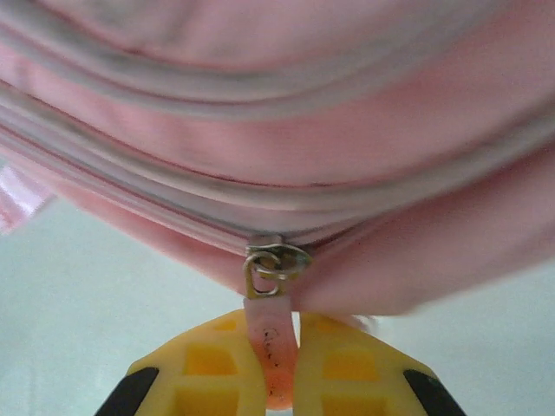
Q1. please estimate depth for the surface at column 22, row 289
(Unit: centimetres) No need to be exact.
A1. 21 centimetres

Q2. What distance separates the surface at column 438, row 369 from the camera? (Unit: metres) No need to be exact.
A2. 0.15 metres

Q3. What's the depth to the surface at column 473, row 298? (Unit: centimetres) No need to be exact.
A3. 14 centimetres

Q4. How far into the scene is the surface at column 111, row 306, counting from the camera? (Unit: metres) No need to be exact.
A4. 0.19 metres

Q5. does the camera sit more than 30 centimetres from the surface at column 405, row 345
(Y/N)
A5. N

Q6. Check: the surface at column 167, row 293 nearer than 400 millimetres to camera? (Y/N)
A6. Y

